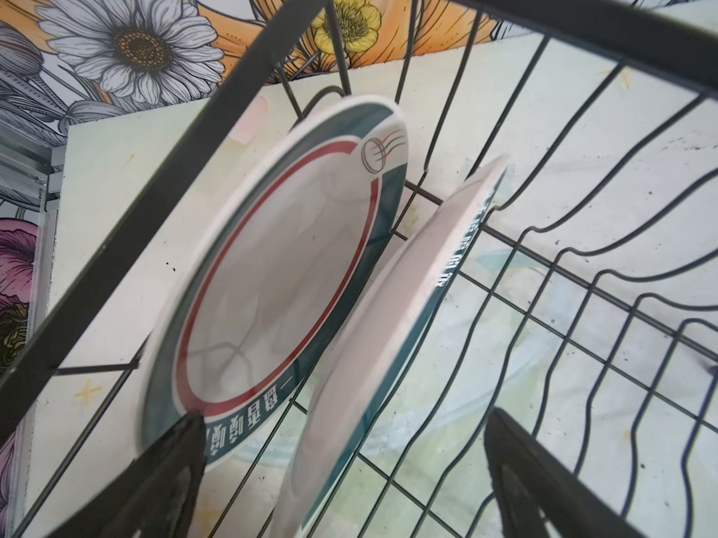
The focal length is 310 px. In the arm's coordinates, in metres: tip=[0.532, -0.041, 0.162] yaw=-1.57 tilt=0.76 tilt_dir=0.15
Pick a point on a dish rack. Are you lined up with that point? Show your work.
Dish rack: pixel (630, 39)
Spot straight below the gripper: (369, 383)
Gap right in the image ≈ 0.097 m
Gap up in the image ≈ 0.113 m
Image right, in the arm's axes = (cos(yaw), sin(yaw)) = (cos(-1.57), sin(-1.57)) = (0.001, -1.000)
Image up, in the arm's axes = (-sin(yaw), cos(yaw)) = (1.000, 0.001)
Move = gap right × image right + gap up × image up = 0.097 × (0.001, -1.000) + 0.113 × (1.000, 0.001) = (0.113, -0.097) m
Goal = tip + move = (0.532, -0.041) + (0.113, -0.097) = (0.645, -0.138) m
Distance to move = √(0.113² + (-0.097)²) = 0.149 m
Lined up (within 0.02 m)? 0.149 ≥ 0.02, so no
